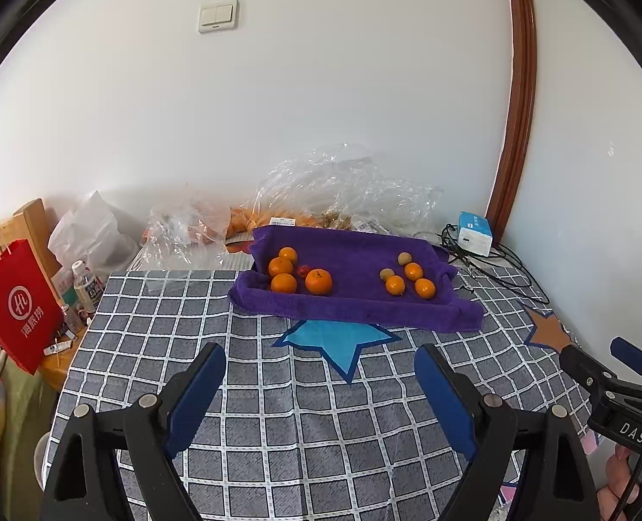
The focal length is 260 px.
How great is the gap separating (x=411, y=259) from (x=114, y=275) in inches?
22.04

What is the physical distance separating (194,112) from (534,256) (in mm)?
932

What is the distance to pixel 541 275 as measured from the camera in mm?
524

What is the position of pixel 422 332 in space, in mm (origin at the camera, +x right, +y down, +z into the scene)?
(150, 105, 358)

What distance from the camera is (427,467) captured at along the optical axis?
191mm

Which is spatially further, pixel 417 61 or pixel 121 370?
pixel 417 61

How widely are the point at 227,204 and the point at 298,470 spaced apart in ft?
1.89

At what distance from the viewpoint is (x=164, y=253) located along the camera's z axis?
0.42 metres

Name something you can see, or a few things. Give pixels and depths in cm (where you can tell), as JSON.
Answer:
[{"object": "bottle", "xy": [86, 285]}, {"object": "white-blue tissue pack", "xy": [476, 233], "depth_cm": 55.1}, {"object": "red paper bag", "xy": [18, 307]}, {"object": "small red fruit", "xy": [303, 271], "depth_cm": 42.8}, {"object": "purple towel-covered tray", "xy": [350, 307], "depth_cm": 35.6}]

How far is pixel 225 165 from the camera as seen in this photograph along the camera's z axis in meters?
0.56

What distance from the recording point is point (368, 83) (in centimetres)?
50.1

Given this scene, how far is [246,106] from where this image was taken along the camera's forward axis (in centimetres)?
50.2

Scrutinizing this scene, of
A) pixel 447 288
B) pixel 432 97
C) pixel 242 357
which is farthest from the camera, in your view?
pixel 432 97

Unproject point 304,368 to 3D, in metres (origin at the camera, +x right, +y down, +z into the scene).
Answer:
(-0.020, 0.129, 0.296)

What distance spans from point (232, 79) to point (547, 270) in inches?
35.21

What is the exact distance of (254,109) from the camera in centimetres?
50.8

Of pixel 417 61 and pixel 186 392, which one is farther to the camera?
pixel 417 61

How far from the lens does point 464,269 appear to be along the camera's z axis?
49.9 centimetres
